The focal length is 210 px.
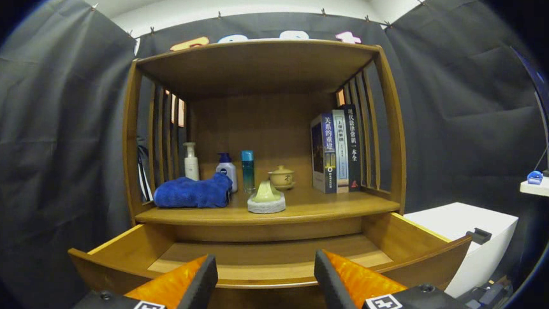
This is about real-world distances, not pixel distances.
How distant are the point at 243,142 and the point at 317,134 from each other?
275 millimetres

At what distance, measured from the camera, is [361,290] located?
8.0cm

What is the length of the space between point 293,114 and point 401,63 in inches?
51.40

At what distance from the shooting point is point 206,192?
44.1 centimetres

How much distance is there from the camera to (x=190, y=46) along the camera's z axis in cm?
136.4

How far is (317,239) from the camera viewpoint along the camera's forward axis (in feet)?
1.581

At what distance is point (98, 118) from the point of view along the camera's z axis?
2.947 ft

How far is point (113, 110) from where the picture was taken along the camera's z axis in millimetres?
1049

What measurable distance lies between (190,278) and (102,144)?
1.275 m

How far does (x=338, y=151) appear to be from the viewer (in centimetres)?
56.6

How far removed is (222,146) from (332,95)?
474mm

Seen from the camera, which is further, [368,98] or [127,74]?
[127,74]

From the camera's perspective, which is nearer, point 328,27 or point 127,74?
point 127,74

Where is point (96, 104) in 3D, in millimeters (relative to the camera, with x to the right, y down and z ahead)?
(-1055, -385, 882)

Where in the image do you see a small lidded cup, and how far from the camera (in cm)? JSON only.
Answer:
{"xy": [282, 178], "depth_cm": 65.7}

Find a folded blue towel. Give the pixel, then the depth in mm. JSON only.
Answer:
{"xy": [193, 193], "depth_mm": 434}

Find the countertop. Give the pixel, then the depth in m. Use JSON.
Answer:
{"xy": [335, 206], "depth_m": 0.416}

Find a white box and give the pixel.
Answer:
(488,220)

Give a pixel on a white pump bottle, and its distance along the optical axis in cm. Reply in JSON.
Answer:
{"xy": [190, 162], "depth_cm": 65.3}

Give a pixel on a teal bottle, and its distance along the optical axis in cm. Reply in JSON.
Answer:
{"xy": [247, 170], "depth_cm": 66.9}

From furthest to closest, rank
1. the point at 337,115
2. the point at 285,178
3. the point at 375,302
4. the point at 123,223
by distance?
the point at 123,223 → the point at 285,178 → the point at 337,115 → the point at 375,302

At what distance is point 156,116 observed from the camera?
1.711ft

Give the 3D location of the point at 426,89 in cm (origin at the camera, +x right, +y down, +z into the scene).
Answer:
(121.2, -62.8, 125.5)
